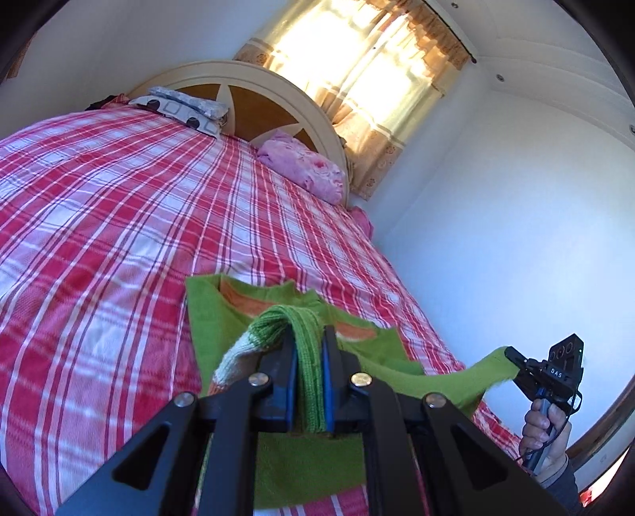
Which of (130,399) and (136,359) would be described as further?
(136,359)

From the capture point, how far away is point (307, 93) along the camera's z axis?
1.563 metres

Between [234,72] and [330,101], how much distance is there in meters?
0.793

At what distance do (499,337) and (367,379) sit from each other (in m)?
1.639

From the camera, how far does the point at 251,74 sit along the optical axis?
51.75 inches

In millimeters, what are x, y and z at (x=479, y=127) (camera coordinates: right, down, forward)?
(1696, -1429, 1693)

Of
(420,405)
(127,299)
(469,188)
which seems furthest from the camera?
(469,188)

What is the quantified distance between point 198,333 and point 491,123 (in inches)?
107.18

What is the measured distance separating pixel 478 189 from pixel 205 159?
2024 millimetres

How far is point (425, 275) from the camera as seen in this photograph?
192.7 centimetres

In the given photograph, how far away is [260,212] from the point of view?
668mm

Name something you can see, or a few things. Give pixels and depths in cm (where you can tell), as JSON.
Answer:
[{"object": "red plaid bed", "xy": [99, 222]}, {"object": "cream headboard", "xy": [254, 85], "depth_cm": 137.3}, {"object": "pink pillow", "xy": [306, 169], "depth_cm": 142.2}, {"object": "grey patterned pillow", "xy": [183, 109], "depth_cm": 106.2}, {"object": "small green knit sweater", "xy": [214, 314], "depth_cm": 26.0}]

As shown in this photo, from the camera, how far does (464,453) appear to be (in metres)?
0.047

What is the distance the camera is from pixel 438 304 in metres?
1.702

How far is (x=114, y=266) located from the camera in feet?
0.756

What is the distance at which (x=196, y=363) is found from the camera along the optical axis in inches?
8.74

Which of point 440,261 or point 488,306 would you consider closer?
point 488,306

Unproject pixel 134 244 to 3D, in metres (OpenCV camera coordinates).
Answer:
(-0.247, -0.037, 0.278)
